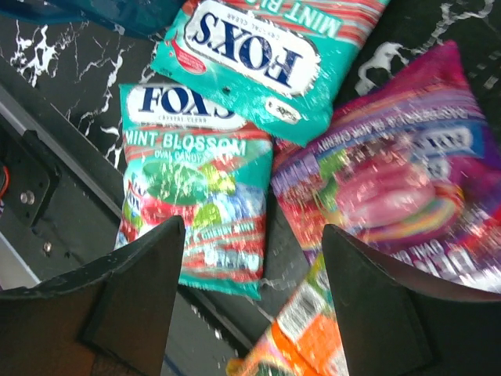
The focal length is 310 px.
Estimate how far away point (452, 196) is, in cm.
15.0
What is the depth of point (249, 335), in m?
0.243
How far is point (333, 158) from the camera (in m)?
0.185
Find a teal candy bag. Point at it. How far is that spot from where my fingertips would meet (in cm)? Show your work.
Where the fingertips would meet: at (250, 231), depth: about 14.9 cm
Teal candy bag: at (199, 160), depth: about 21.0 cm
Ahead = object depth - fingertip depth = 21.0 - 14.9 = 6.1 cm
Right of the fingertips: about -3.6 cm
Down from the fingertips: about -4.0 cm
Straight-line distance = sqrt(ahead^2 + right^2 + down^2) = sqrt(6.1^2 + (-3.6)^2 + (-4.0)^2) = 8.1 cm
